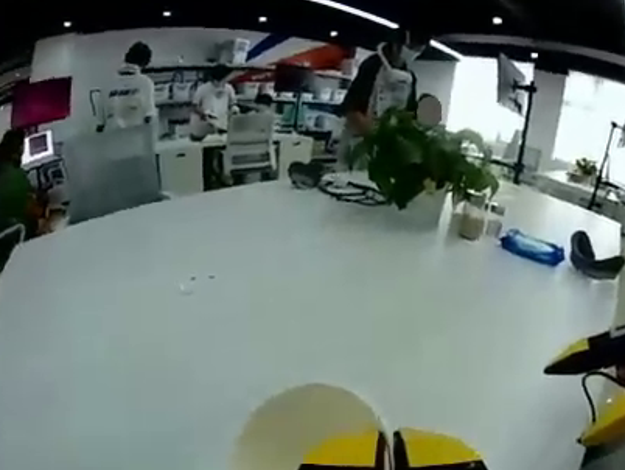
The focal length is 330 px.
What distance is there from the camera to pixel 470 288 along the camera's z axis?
1.807ft

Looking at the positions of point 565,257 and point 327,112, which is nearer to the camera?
point 565,257

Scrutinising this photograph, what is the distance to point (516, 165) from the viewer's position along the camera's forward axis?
194.9 centimetres

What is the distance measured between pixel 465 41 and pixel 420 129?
18.713ft

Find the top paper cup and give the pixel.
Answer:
(303, 436)

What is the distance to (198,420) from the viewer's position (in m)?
0.291

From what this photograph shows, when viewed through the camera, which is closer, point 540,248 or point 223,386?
point 223,386

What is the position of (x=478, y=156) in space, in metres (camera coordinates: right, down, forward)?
(0.414, -0.215, 0.758)

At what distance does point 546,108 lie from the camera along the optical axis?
4.476 m

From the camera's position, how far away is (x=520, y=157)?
1.930 m

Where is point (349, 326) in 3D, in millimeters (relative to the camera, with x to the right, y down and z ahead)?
(50, 127, 449)

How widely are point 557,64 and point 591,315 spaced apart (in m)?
6.126

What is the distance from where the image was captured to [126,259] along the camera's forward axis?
64.0 cm

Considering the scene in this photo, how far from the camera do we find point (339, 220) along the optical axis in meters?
0.873

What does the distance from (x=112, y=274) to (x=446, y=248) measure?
740mm

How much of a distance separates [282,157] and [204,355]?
3066 mm

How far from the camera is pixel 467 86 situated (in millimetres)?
5293

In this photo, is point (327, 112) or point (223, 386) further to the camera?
point (327, 112)
